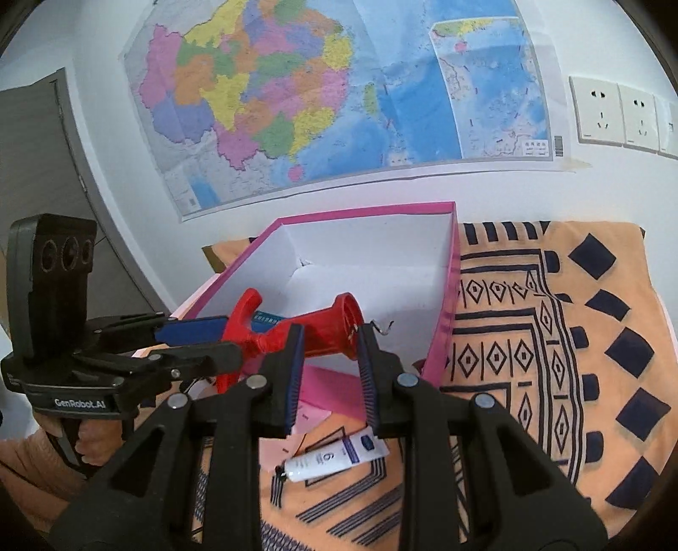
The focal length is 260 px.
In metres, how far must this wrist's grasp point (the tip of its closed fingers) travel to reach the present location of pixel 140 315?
0.15

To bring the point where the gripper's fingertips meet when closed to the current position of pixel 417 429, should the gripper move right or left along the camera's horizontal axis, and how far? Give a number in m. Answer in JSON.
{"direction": "right", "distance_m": 0.022}

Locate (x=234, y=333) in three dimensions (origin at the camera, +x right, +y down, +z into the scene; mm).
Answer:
(-60, 42, 154)

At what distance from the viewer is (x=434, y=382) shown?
0.596 ft

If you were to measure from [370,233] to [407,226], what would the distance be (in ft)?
0.19

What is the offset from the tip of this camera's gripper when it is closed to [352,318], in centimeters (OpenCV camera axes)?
(1.1, -1.0, 0.4)

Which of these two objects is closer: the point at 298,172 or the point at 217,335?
the point at 217,335

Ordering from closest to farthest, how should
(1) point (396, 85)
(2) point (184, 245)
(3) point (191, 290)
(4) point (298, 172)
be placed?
(1) point (396, 85) → (4) point (298, 172) → (2) point (184, 245) → (3) point (191, 290)

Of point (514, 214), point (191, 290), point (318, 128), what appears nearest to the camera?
point (514, 214)

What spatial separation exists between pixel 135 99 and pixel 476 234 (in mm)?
928

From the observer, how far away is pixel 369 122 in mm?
320

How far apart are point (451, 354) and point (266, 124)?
1.446ft

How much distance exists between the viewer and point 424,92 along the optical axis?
0.26 m

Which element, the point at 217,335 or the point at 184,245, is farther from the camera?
the point at 184,245

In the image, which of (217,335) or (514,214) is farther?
(514,214)

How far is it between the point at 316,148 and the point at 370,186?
0.10m

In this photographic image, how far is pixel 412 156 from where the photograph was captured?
0.32 m

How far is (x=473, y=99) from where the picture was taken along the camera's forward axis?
0.767ft

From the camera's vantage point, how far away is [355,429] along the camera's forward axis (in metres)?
0.22

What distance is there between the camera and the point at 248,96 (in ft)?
1.22

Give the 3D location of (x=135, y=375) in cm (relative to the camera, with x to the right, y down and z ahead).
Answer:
(-8.9, 5.1, 8.8)

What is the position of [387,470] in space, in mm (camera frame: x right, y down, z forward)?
(51, 178, 171)

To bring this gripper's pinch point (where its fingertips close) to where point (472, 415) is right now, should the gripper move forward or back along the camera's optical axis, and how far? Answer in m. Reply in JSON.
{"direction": "back", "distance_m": 0.071}

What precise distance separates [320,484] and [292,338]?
7.22 inches

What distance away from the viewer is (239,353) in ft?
0.43

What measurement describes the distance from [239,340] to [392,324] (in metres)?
0.21

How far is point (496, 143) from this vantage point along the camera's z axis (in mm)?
253
